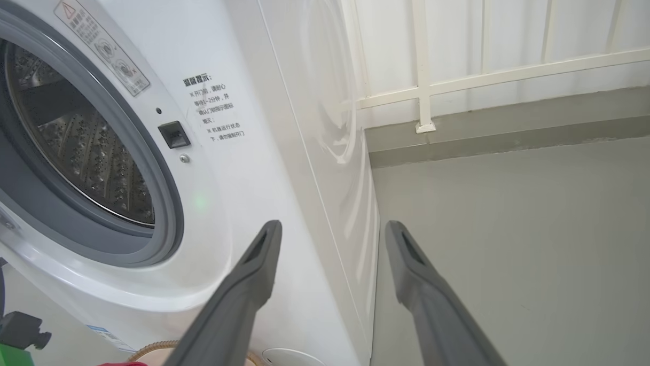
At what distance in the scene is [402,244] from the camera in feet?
0.30

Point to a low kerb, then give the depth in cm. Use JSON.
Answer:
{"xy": [517, 116], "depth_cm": 104.6}

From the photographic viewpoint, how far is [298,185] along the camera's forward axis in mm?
237

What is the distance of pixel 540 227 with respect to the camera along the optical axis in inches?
25.55

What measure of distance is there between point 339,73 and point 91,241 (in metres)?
0.49

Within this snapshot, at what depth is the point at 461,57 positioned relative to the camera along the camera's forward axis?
1.07 meters

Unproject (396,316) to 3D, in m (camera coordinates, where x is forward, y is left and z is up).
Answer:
(0.538, -0.152, -0.287)

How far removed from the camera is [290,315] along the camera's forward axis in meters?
0.33

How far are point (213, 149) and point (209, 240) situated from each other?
14.5 centimetres

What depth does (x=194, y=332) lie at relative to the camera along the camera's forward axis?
0.06 metres

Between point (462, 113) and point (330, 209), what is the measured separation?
3.721ft

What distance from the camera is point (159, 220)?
1.007 feet

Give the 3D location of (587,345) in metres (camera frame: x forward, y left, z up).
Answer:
(0.400, -0.451, -0.277)

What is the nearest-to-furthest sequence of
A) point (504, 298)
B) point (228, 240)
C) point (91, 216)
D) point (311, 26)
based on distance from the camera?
point (228, 240) → point (311, 26) → point (91, 216) → point (504, 298)

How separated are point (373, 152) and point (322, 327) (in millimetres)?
856

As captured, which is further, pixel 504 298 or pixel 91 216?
pixel 504 298

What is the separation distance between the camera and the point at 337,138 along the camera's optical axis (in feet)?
1.31

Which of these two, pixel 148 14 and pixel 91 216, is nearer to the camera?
pixel 148 14
